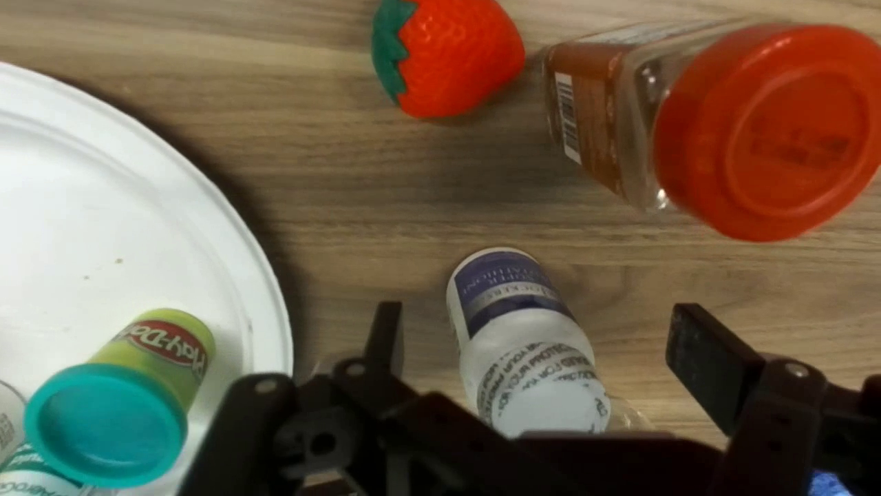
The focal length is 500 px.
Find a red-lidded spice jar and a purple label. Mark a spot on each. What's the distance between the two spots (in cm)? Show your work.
Red-lidded spice jar: pixel (764, 131), depth: about 9.8 cm
Purple label: pixel (513, 293), depth: about 18.2 cm
Offset across the image: about 5.4 cm
Depth offset = 18.2 - 9.8 = 8.4 cm
Distance = sqrt(offset across the image^2 + depth offset^2) = sqrt(5.4^2 + 8.4^2) = 10.0 cm
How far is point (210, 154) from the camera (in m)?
0.195
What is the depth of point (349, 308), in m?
0.228
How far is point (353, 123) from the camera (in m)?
0.195
